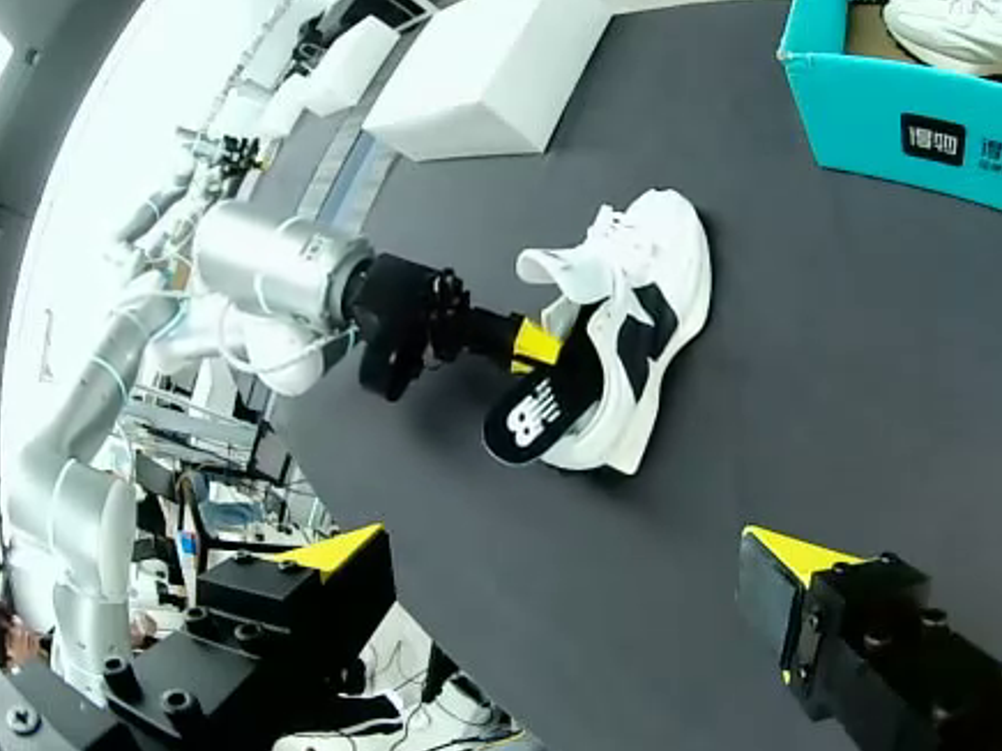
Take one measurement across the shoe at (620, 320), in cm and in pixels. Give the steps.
Real span ≈ 24.6 cm
Edge pixels: (606, 207), (639, 463)
Span in the image = sqrt((639 - 606)^2 + (463 - 207)^2) = 258 px
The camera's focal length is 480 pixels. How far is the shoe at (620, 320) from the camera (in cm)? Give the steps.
Depth = focal length * real span / span in the image = 480 * 24.6 / 258 = 45.8 cm
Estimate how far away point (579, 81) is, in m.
0.662
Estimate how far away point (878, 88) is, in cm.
26.8
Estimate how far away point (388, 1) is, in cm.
264.9
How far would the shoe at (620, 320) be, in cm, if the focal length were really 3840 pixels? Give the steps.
Depth = focal length * real span / span in the image = 3840 * 24.6 / 258 = 366.1 cm
